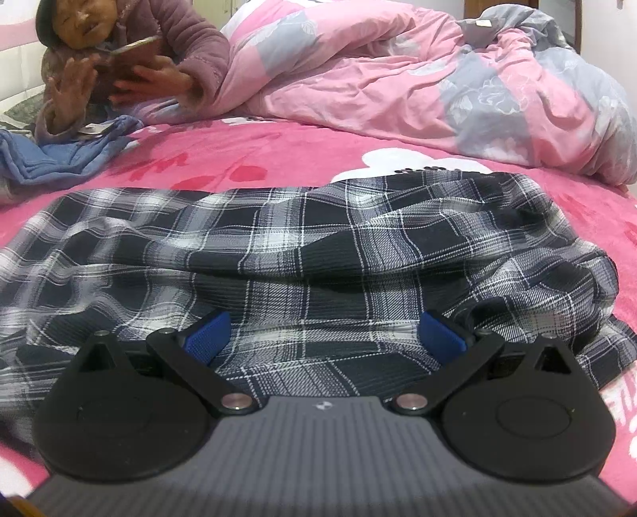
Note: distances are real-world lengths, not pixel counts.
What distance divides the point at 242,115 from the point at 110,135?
315 millimetres

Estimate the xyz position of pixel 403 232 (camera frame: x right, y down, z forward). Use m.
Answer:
(0.048, -0.011, 0.178)

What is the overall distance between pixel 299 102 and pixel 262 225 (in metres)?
0.44

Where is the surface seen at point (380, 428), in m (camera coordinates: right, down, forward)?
(0.011, 0.035, 0.051)

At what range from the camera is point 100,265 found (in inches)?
6.52

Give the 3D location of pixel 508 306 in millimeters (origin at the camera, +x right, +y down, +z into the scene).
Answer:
(90, 28, 125)

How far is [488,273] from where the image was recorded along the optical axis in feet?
0.50

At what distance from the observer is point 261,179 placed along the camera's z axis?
12.96 inches

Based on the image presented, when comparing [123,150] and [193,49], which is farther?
[193,49]

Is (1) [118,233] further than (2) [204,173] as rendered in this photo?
No

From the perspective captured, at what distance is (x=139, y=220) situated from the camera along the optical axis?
0.682ft

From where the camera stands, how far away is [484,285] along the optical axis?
14.6 centimetres

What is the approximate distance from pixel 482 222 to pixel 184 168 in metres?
0.36

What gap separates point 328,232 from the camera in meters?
0.19

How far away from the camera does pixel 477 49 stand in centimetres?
55.3

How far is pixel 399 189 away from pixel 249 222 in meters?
0.12

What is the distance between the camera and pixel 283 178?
332 mm

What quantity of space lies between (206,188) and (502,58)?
2.122 feet

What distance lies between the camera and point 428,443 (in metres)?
0.05

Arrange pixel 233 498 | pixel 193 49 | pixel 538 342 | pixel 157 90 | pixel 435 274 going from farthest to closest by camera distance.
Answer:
pixel 193 49 > pixel 157 90 > pixel 435 274 > pixel 538 342 > pixel 233 498

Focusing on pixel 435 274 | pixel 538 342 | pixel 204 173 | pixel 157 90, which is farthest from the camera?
pixel 157 90

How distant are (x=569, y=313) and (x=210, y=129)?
59.5 cm

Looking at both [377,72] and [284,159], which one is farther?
[377,72]
